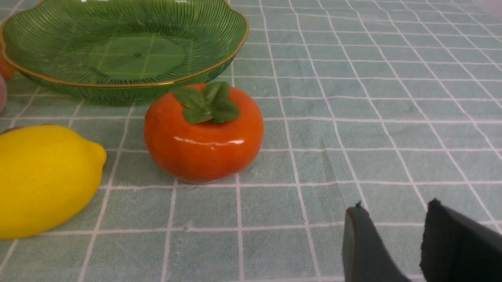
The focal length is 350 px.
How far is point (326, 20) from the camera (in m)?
0.513
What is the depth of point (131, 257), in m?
0.227
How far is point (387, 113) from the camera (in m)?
0.360
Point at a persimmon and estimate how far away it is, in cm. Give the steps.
Position in the image: (204, 126)
Edges: (147, 148), (262, 116)
Apparent size = sqrt((262 - 147)^2 + (148 - 116)^2) = 119 px
Actual size: about 8.6 cm
Depth = focal length * actual size / apparent size = 350 * 8.6 / 119 = 25.3 cm
